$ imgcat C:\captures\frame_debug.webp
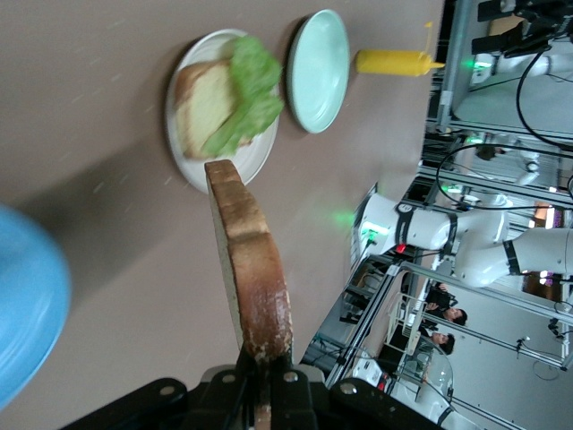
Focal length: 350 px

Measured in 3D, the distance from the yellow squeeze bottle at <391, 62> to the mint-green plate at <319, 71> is 0.20 meters.
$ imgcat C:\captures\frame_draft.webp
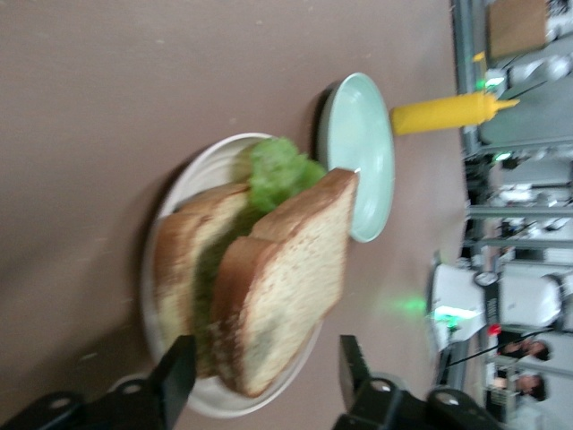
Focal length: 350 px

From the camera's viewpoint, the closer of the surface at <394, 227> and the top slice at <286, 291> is the top slice at <286, 291>.
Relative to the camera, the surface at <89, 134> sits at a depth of 0.18 meters.
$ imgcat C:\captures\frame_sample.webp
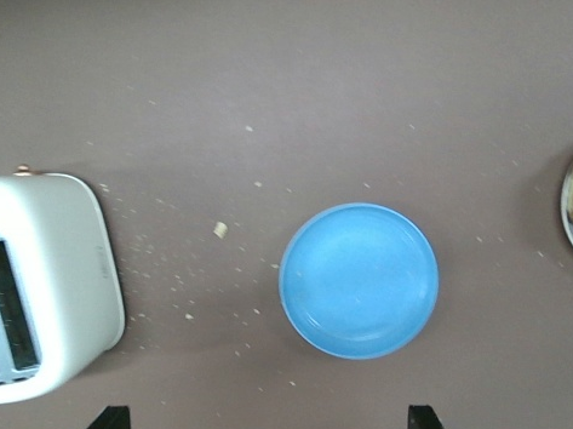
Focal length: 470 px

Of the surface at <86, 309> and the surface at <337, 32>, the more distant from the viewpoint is the surface at <337, 32>.
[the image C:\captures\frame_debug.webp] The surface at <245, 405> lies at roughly 0.12 meters from the camera.
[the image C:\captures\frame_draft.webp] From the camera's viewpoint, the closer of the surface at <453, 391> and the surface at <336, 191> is the surface at <453, 391>.
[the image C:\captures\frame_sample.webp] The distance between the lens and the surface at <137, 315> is 0.61 meters.
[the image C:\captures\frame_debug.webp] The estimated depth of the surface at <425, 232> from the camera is 1.01 meters.
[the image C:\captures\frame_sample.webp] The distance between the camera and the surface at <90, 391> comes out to 0.62 meters.
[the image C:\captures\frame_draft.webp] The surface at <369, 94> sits 0.45 meters from the camera.
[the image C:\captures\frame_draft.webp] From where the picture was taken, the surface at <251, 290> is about 0.16 meters away.
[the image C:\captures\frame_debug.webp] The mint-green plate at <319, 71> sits 0.64 meters from the camera.
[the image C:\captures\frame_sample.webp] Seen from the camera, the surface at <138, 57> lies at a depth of 0.59 meters.
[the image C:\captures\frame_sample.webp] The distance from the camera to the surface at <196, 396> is 0.62 meters.
